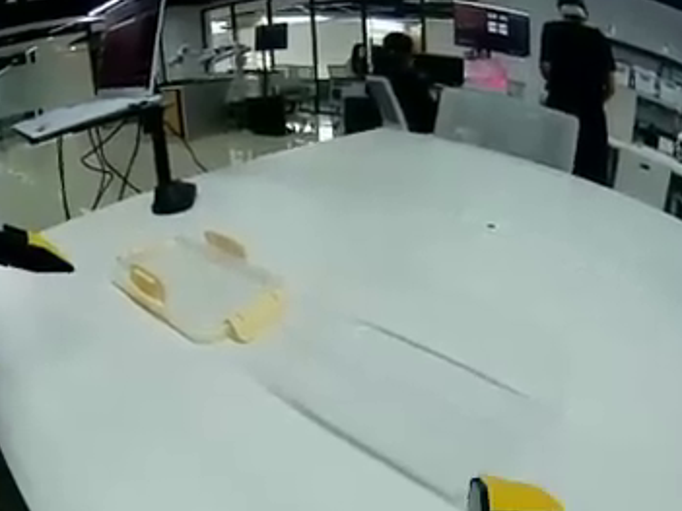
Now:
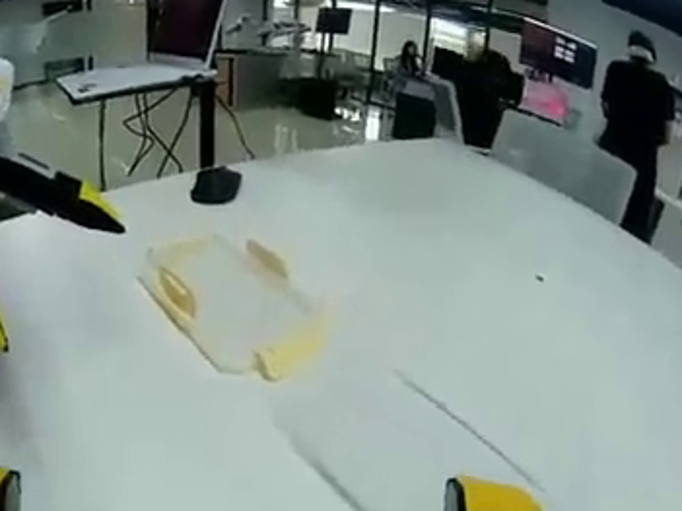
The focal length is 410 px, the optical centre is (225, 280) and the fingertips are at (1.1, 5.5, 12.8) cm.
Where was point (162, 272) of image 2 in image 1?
[132, 270]
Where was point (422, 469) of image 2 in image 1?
[401, 398]
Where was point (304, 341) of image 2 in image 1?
[271, 307]
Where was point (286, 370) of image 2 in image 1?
[256, 332]
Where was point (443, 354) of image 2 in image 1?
[408, 301]
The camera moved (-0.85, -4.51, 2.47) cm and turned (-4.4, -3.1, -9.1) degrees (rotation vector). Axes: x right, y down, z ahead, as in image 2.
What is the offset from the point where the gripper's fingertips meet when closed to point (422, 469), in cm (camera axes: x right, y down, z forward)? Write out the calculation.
Same point in image 1: (401, 398)
Lens distortion: too large to triangulate
Depth by eye: about 22.5 cm
Right of the camera: about 12.9 cm
Down from the camera: about 12.3 cm
Offset = (right, down, depth) - fingertips = (12.9, 12.3, 22.5) - (1.1, 5.5, 12.8) = (11.8, 6.8, 9.7) cm
Would the fingertips close on that exact spot? no
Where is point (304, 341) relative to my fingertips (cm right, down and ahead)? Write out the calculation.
Same point in image 1: (271, 307)
Lens distortion: small
Without the rotation = (271, 307) rotated by (4.4, 3.1, 9.1) degrees = (291, 284)
Shift in y = 284 - 341 = -57 px
Pixels from centre = 284 - 280 = 4 px
Depth = (focal length * move down - pixels from centre * move ahead) / shift = (410 * (-4.51) - 4 * 2.47) / (-57) = (-1849.1 - 9.88) / (-57) = -1858.98 / (-57) = 32.6 cm
Right of the camera: about 6.4 cm
Down from the camera: about 5.0 cm
Offset = (right, down, depth) - fingertips = (6.4, 5.0, 32.6) - (1.1, 5.5, 12.8) = (5.3, -0.5, 19.8) cm
Would the fingertips close on that exact spot? no
